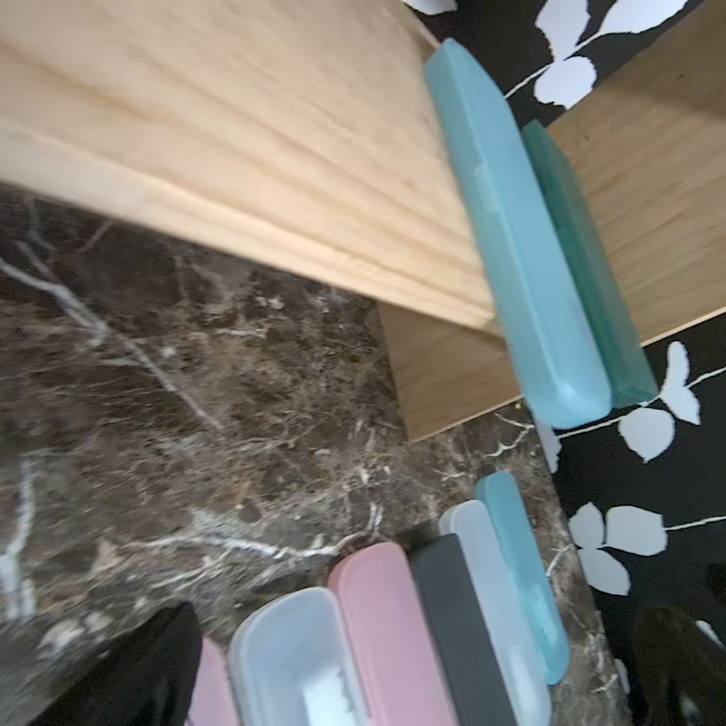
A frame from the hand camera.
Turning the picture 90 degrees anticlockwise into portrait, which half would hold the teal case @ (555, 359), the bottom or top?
top
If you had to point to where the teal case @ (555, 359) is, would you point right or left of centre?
right
